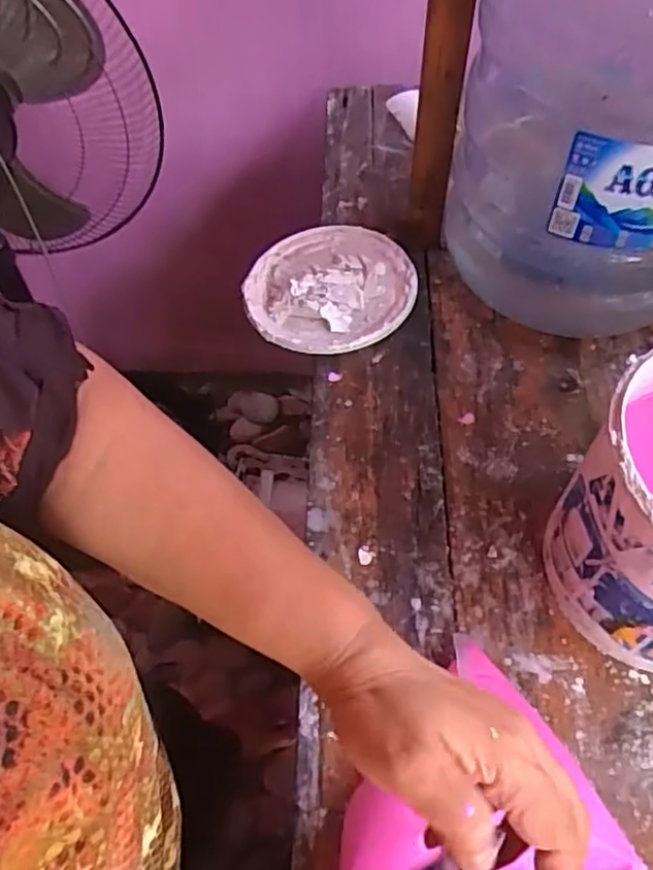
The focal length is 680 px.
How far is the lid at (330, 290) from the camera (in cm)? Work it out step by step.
Edge pixels: (241, 290), (418, 290)
Actual size ≈ 18.4 cm
Size in the image = 418 - 241 = 177 px
Distance from the camera = focal length · actual size / size in the image = 680 · 18.4 / 177 = 70.7 cm
